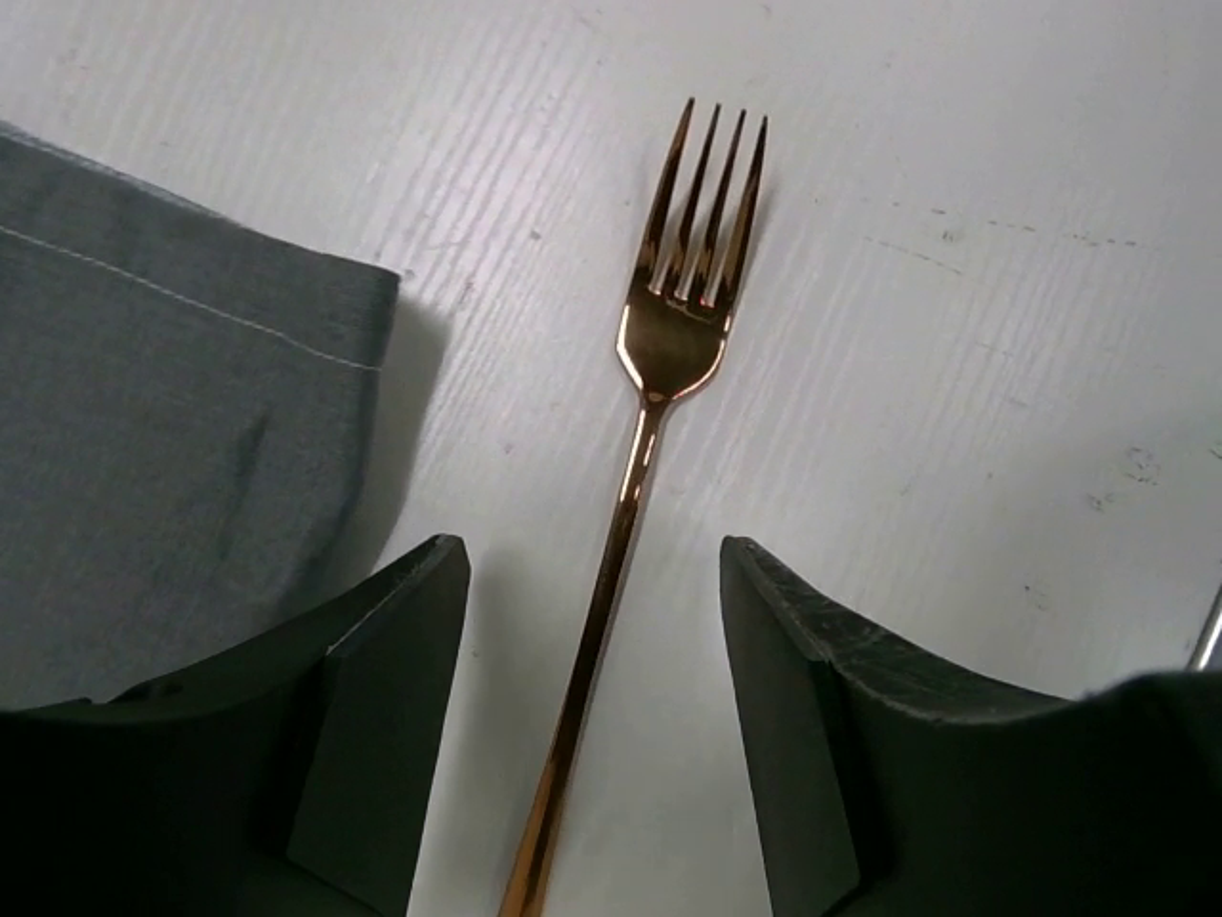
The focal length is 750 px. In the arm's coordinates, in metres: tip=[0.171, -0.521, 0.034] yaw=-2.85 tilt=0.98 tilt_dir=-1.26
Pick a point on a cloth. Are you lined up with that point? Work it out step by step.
Cloth: pixel (193, 358)
Where the gripper would land if lowered straight down: (592, 549)
Gap right in the image ≈ -0.088 m
Gap up in the image ≈ 0.042 m
Image right, in the arm's axes = (cos(yaw), sin(yaw)) = (cos(-2.85), sin(-2.85)) = (-0.958, -0.287)
Image up, in the arm's axes = (-sin(yaw), cos(yaw)) = (0.287, -0.958)
Move = gap right · image right + gap up · image up = -0.088 · (-0.958, -0.287) + 0.042 · (0.287, -0.958) = (0.096, -0.015) m
Target = tip + move = (0.171, -0.521) + (0.096, -0.015) = (0.267, -0.536) m
Length of the move = √(0.096² + (-0.015)²) = 0.097 m
Lined up (within 0.02 m)? 0.097 ≥ 0.02, so no
